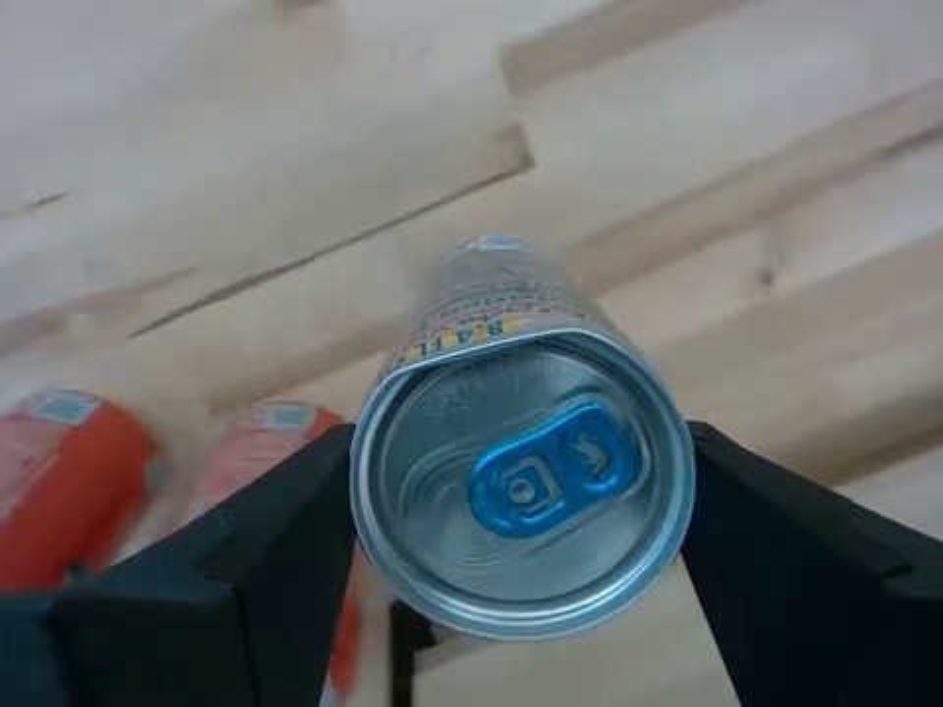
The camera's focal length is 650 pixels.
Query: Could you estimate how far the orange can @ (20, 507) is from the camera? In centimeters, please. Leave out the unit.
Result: 18.8
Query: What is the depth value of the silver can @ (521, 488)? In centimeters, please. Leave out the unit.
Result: 9.6
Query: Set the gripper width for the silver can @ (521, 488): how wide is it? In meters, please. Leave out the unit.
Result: 0.050
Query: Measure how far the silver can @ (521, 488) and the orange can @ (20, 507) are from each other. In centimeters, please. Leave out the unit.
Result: 16.9
